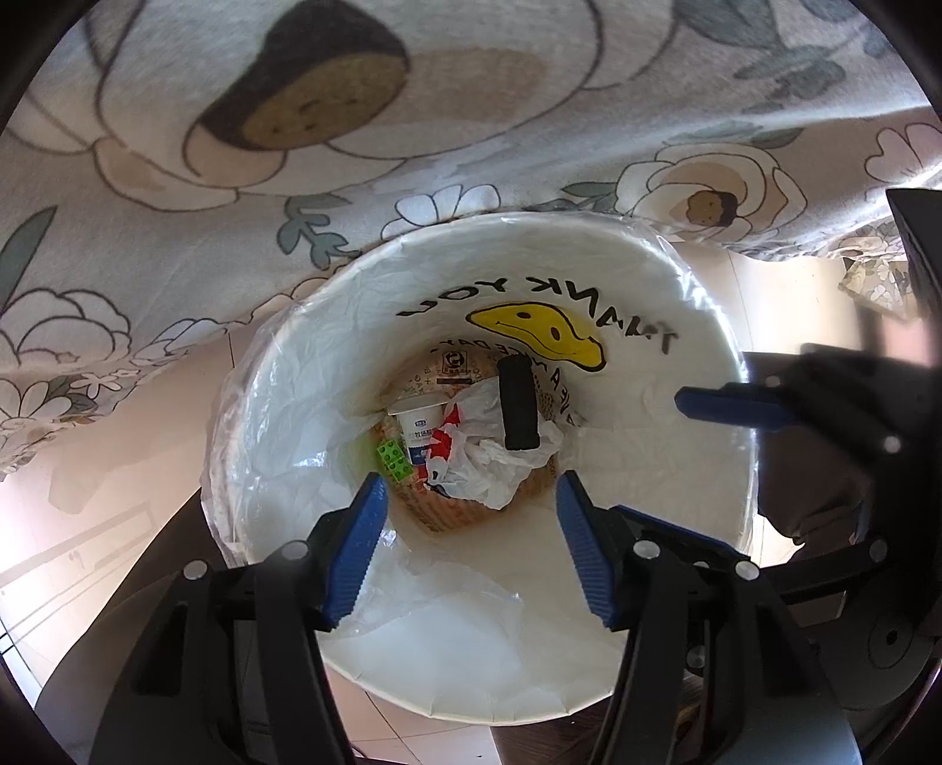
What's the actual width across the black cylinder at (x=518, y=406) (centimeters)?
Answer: roughly 3 centimeters
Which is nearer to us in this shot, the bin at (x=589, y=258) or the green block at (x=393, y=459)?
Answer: The bin is nearer the lens.
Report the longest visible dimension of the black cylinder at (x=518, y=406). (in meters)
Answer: 0.09 meters or so.
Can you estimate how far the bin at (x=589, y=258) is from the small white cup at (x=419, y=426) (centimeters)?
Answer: I get 24 centimeters.
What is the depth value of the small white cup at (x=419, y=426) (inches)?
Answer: 14 inches, roughly.
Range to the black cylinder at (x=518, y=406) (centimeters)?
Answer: The black cylinder at (x=518, y=406) sits about 33 centimeters away.
